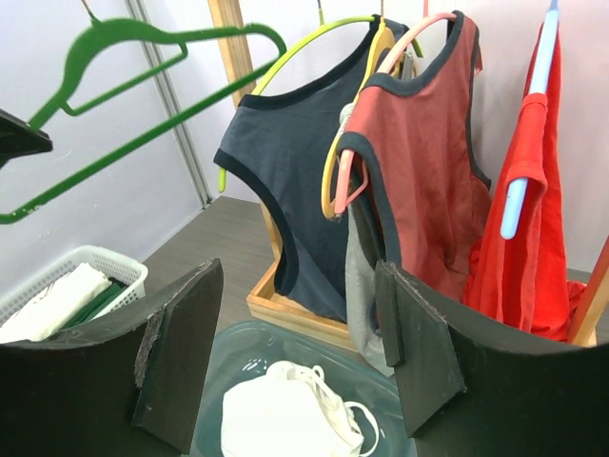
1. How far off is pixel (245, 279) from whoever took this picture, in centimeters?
83.9 cm
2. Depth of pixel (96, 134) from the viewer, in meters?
0.848 m
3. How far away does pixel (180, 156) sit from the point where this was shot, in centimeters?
106.6 cm
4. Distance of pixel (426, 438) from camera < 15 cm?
yes
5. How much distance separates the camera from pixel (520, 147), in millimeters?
270 mm
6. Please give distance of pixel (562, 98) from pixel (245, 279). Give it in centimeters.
67.1 cm
